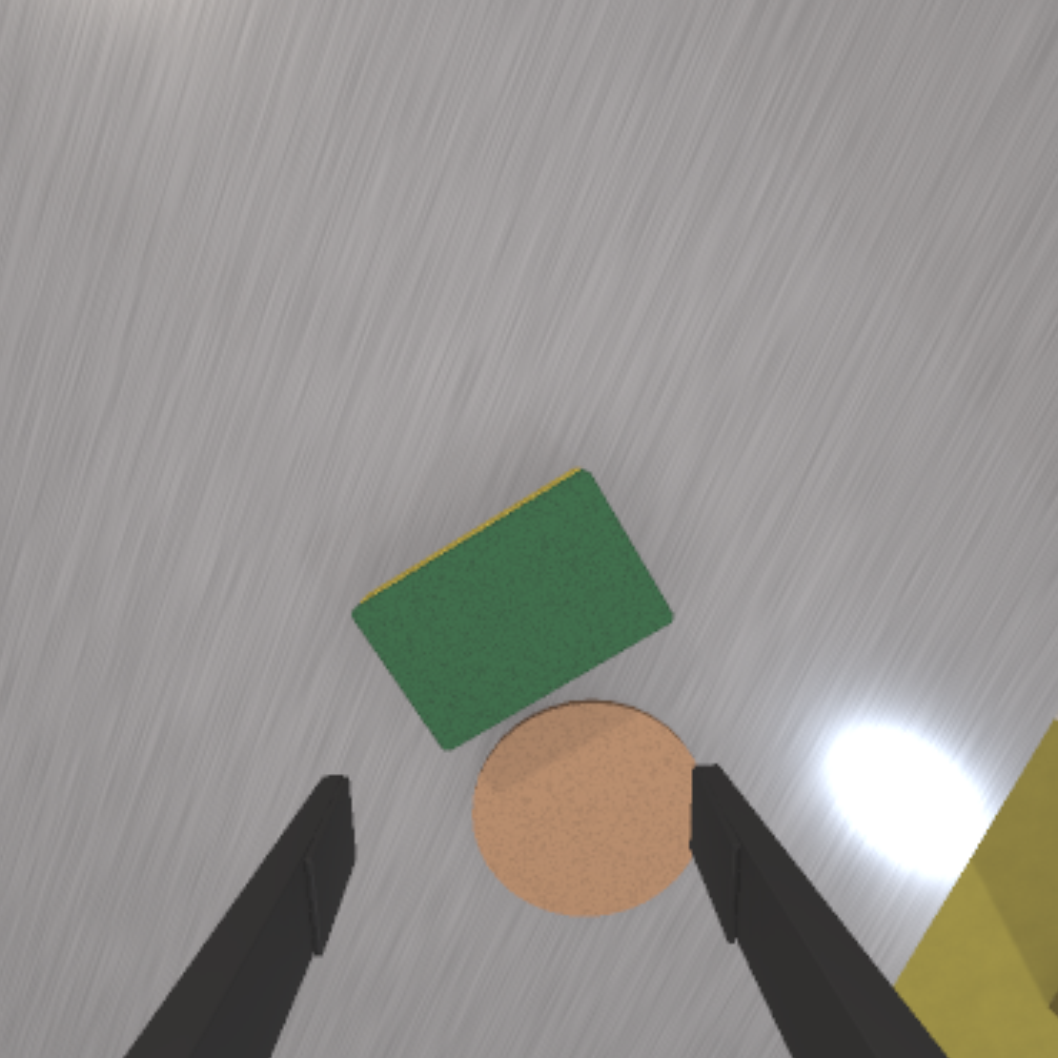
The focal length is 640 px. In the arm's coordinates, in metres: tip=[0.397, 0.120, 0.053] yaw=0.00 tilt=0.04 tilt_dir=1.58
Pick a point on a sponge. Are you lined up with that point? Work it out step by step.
Sponge: at (513, 610)
Where the gripper would land: (518, 643)
Error right in the picture ≈ -0.002 m
Error up in the picture ≈ 0.013 m
Picture right, in the arm's axes = (cos(yaw), sin(yaw)) = (cos(0.00), sin(0.00)) = (1.000, 0.000)
Picture up, in the arm's axes = (-sin(yaw), cos(yaw)) = (0.000, 1.000)
Move = error right * picture right + error up * picture up = -0.002 * (1.000, 0.000) + 0.013 * (0.000, 1.000) = (-0.002, 0.013) m
Target = tip + move = (0.397, 0.120) + (-0.002, 0.013) = (0.395, 0.133) m
Distance to move = sqrt((-0.002)^2 + 0.013^2) = 0.013 m
Lined up (within 0.02 m)? 0.013 < 0.02, so yes
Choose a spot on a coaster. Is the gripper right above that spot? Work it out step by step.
Coaster: at (584, 807)
Where the gripper would land: (518, 643)
Error right in the picture ≈ 0.027 m
Error up in the picture ≈ -0.082 m
Picture right, in the arm's axes = (cos(yaw), sin(yaw)) = (cos(0.00), sin(0.00)) = (1.000, 0.000)
Picture up, in the arm's axes = (-sin(yaw), cos(yaw)) = (0.000, 1.000)
Move = error right * picture right + error up * picture up = 0.027 * (1.000, 0.000) + (-0.082) * (0.000, 1.000) = (0.027, -0.082) m
Target = tip + move = (0.397, 0.120) + (0.027, -0.082) = (0.424, 0.038) m
Distance to move = sqrt(0.027^2 + (-0.082)^2) = 0.086 m
Lined up (within 0.02 m)? 0.086 >= 0.02, so no
